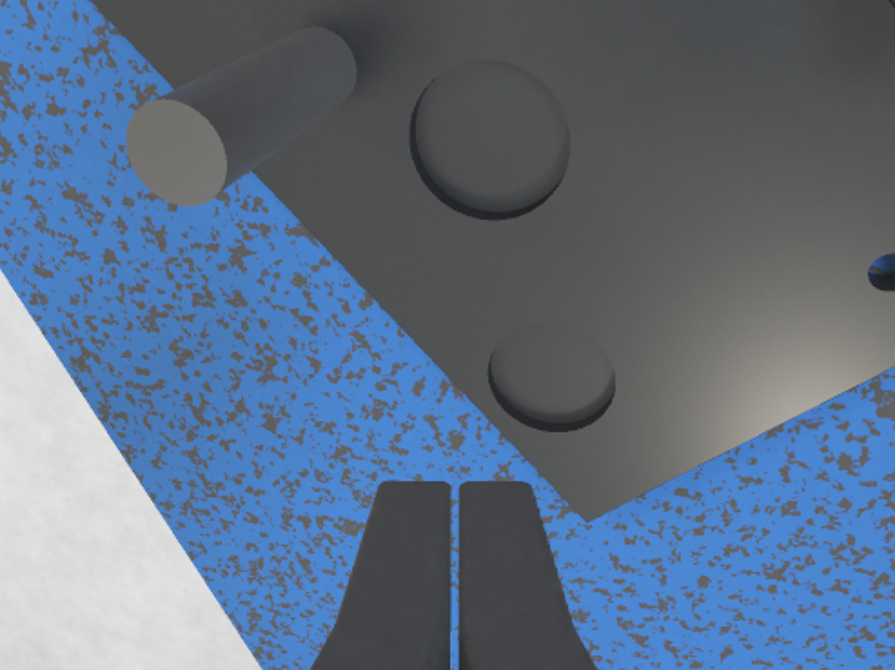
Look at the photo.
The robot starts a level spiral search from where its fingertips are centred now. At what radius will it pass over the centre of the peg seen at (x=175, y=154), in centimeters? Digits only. 7
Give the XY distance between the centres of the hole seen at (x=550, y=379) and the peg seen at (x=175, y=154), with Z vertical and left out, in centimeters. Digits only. 10
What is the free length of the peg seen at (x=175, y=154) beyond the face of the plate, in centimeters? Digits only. 7
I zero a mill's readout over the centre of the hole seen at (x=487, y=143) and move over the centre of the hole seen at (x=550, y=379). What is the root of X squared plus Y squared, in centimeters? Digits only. 7
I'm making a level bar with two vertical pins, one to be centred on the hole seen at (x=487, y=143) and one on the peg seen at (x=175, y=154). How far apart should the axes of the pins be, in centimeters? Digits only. 4
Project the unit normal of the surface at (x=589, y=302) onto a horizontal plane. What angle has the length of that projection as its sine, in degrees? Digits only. 0
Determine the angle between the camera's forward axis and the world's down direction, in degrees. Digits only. 33
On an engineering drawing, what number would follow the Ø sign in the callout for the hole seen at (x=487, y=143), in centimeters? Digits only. 4
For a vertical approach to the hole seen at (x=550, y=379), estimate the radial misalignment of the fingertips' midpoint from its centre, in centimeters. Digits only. 7
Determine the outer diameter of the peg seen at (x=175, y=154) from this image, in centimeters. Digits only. 2
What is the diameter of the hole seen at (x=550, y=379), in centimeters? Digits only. 3
